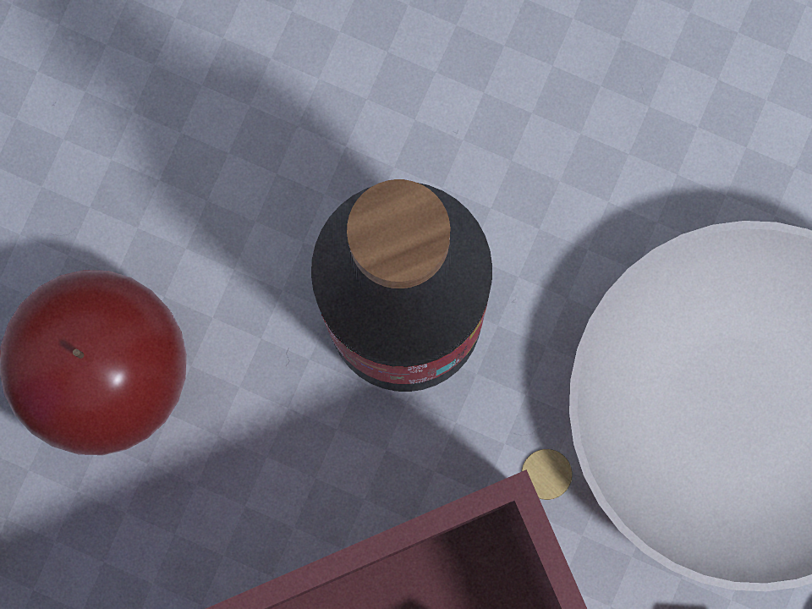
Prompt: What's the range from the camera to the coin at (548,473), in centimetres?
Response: It's 87.9 cm away.

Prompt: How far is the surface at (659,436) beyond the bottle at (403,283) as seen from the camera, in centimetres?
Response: It's 21.5 cm deeper.

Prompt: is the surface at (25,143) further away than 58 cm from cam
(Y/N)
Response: Y

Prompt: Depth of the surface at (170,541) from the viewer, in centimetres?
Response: Depth: 87.9 cm.

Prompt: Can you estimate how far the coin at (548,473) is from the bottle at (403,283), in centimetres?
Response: Estimated: 23.5 cm.

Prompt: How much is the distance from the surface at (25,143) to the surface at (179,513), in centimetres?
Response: About 15.8 cm.

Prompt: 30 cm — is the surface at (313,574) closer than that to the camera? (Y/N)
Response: N

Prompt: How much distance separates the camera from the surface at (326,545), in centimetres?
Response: 87.8 cm from the camera.

